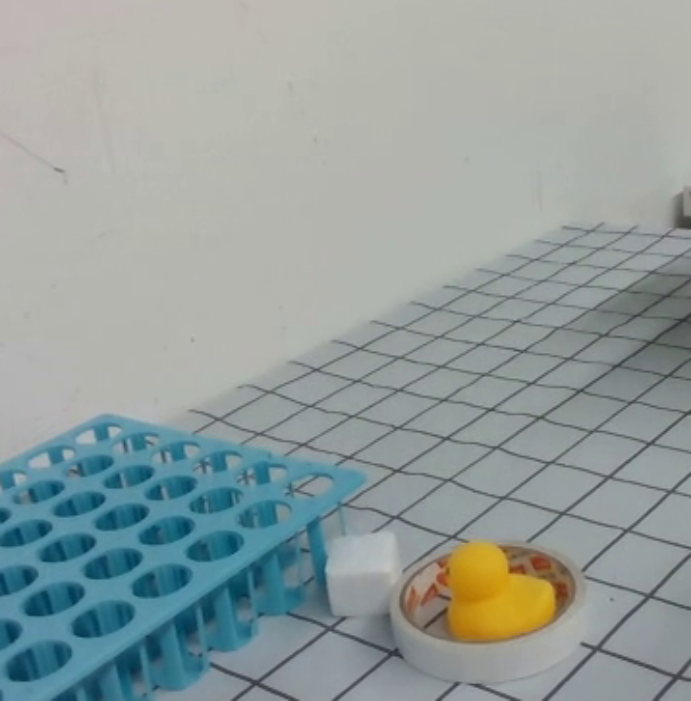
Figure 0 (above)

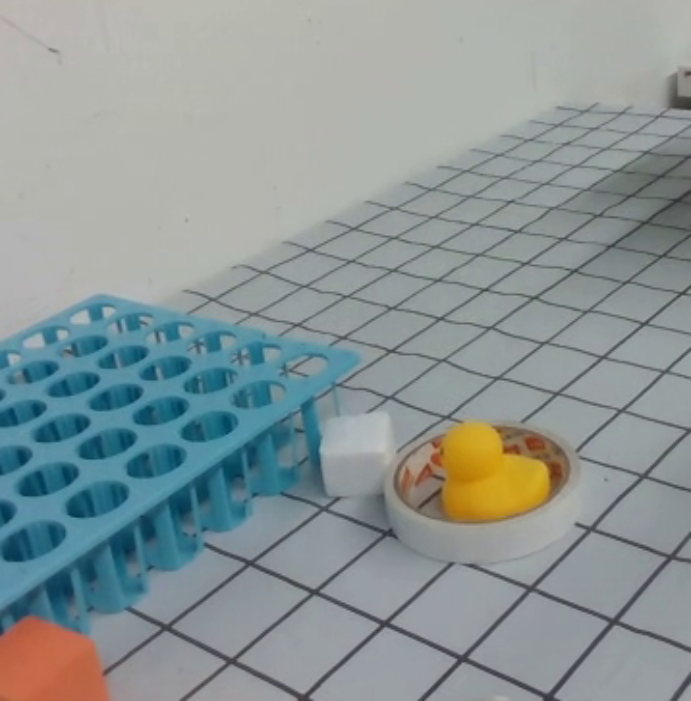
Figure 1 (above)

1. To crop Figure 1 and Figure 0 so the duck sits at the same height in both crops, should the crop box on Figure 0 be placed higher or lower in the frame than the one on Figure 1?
Lower
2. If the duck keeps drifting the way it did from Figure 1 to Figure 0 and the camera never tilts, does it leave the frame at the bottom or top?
Bottom
